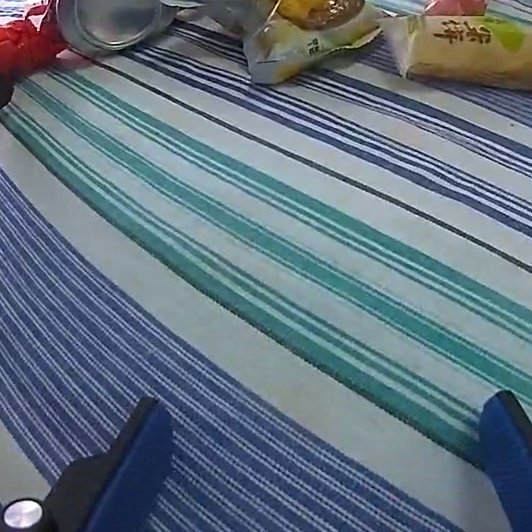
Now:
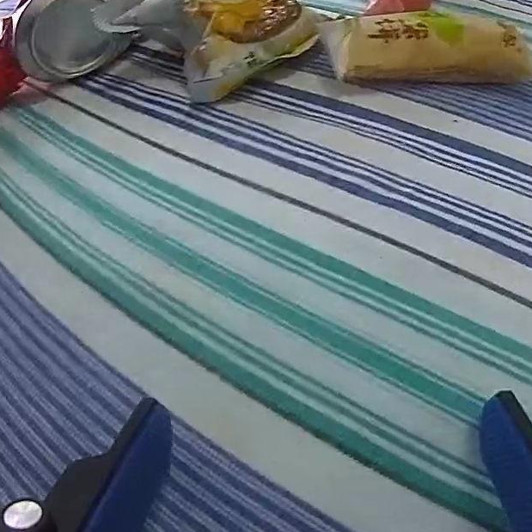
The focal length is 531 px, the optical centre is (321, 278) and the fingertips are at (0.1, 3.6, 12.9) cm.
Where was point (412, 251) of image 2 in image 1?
[477, 242]
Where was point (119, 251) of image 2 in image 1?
[179, 219]
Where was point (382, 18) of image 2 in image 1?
[446, 19]
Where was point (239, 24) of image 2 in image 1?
[304, 11]
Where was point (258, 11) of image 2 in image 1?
[322, 0]
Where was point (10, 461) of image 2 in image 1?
[59, 426]
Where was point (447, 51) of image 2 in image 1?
[507, 57]
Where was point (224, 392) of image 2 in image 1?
[295, 366]
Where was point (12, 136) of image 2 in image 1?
[60, 100]
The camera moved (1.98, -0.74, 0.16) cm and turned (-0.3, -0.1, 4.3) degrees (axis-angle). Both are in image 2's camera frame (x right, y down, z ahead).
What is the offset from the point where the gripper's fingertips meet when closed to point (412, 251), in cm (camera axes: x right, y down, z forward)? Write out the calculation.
Same point in image 1: (477, 242)
Lens distortion: small
Without the rotation = (477, 242) rotated by (0.3, 0.1, -4.3) degrees = (475, 228)
Parallax in x = 475 - 412 = 63 px
Pixels from centre = 475 - 321 = 154 px
Depth = (focal length * move right - pixels from centre * move ahead) / parallax = (531 * 1.98 - 154 * 0.16) / 63 = (1051.38 - 24.64) / 63 = 1026.74 / 63 = 16.3 cm
Right of the camera = (x - centre x) * depth / focal length = (412 - 321) * 16.3 / 531 = 2.8 cm
Down from the camera = (y - centre y) * depth / focal length = (251 - 278) * 16.3 / 531 = -0.8 cm
Offset = (right, down, depth) - fingertips = (2.8, -0.8, 16.3) - (0.1, 3.6, 12.9) = (2.7, -4.4, 3.4) cm
If I closed now, would that point be between the fingertips? no
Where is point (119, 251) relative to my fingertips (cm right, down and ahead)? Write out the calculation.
Same point in image 1: (179, 219)
Lens distortion: too large to triangulate
Estimated depth ~ 16.7 cm
Right of the camera ~ -6.7 cm
Down from the camera ~ -0.9 cm
Offset = (right, down, depth) - fingertips = (-6.7, -0.9, 16.7) - (0.1, 3.6, 12.9) = (-6.8, -4.5, 3.8) cm
If I closed now, would that point be between the fingertips? no
